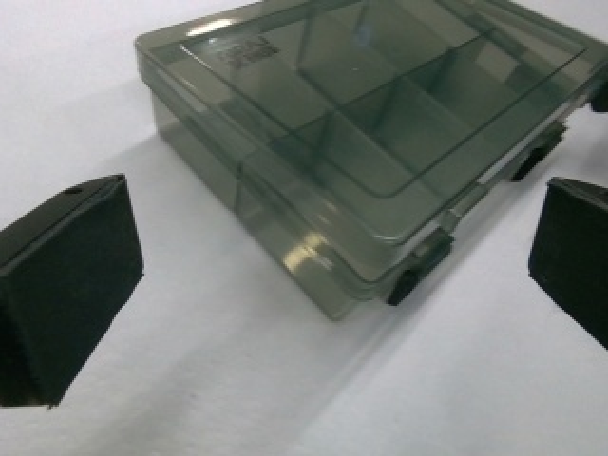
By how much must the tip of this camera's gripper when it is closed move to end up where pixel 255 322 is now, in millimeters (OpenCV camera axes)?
(-26, 41, 53)

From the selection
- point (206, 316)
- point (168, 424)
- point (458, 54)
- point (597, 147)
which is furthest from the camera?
point (597, 147)

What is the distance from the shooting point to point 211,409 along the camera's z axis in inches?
5.54

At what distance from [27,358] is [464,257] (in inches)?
7.14

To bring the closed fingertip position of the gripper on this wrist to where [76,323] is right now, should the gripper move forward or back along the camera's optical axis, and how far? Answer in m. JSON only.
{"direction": "back", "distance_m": 0.034}

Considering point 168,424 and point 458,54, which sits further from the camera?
point 458,54

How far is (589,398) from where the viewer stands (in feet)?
0.56

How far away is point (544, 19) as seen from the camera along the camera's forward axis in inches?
9.10

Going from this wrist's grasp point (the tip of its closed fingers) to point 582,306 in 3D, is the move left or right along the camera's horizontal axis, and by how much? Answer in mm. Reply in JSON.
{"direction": "right", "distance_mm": 49}

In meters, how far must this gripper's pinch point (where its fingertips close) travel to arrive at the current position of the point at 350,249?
0.03

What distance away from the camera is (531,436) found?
15.8 centimetres

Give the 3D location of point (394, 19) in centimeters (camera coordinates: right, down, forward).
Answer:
(5.2, -12.0, 23.6)

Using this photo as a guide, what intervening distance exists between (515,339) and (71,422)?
17.5 centimetres

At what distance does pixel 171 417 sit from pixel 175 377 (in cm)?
1.3

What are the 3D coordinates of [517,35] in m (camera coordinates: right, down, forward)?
(0.125, -0.113, 0.237)

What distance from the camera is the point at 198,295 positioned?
6.37 inches

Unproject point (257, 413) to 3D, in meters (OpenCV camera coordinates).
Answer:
(-0.016, 0.064, 0.143)

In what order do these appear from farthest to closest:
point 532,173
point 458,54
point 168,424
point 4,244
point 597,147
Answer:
1. point 597,147
2. point 532,173
3. point 458,54
4. point 168,424
5. point 4,244

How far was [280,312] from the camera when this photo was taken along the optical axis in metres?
0.17

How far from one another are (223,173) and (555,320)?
166 millimetres

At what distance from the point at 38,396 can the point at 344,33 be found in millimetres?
202

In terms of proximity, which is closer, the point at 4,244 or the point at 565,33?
the point at 4,244

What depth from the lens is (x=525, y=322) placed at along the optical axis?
18.6 centimetres

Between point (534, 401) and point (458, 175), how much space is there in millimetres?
98

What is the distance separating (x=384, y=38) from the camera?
23.4cm

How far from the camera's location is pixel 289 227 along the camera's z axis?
14.4 cm

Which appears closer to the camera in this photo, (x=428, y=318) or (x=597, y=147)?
(x=428, y=318)
